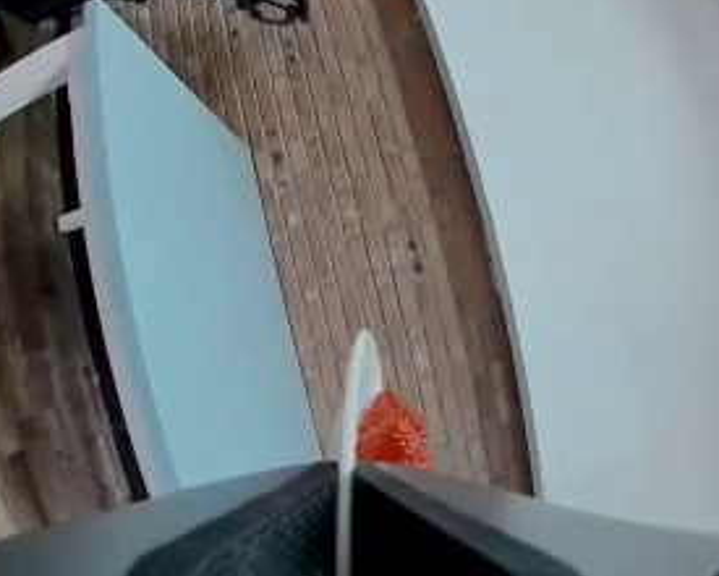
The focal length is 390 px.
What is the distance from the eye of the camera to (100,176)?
0.433 meters

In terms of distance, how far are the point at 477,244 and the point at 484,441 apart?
64.3cm

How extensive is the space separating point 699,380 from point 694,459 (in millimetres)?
287

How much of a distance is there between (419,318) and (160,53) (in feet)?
4.270

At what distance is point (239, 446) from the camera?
0.648 metres

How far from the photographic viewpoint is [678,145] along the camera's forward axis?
1066mm

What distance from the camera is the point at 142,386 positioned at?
0.442m

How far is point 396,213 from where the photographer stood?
1.211 m

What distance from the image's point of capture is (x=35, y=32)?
1074 mm

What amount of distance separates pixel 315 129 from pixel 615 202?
96.5 cm

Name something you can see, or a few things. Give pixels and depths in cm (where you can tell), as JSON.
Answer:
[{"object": "strawberry", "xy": [390, 430]}, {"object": "table", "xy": [173, 268], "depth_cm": 56.1}]

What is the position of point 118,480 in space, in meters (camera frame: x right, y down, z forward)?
(-0.877, 0.716, 1.231)

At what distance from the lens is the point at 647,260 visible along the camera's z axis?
107.9cm

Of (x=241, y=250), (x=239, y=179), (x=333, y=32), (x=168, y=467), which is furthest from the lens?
(x=333, y=32)

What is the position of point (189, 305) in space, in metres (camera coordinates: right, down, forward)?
(-0.266, 0.028, 0.586)

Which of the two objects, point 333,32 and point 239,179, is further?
point 333,32

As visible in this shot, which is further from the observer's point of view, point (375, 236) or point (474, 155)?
point (375, 236)

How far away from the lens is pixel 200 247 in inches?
26.49
